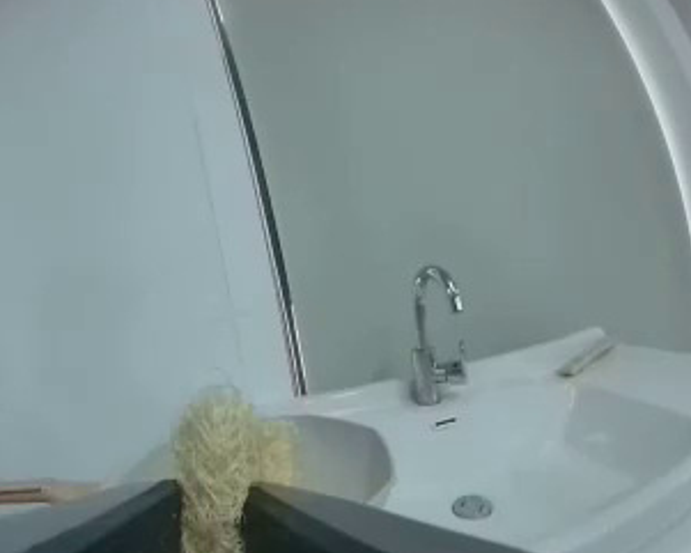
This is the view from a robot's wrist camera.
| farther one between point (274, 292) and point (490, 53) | point (490, 53) |
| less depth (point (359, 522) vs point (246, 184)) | point (359, 522) |
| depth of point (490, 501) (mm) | 432 |
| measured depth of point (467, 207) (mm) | 964 |
